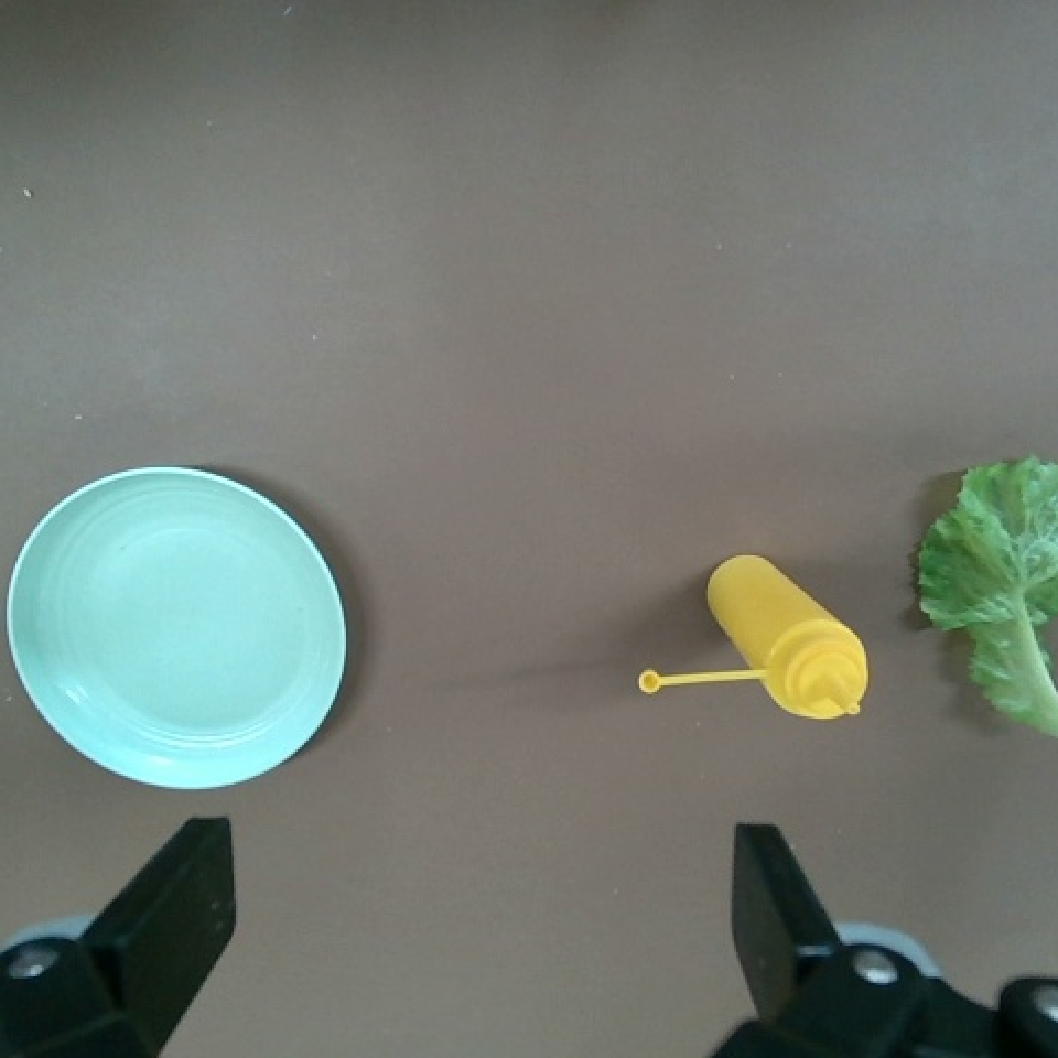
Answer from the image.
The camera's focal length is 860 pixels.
### Width across the mint-green plate at [177, 622], please. In meters, please. Roughly is fine. Format: JSON
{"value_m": 0.20}

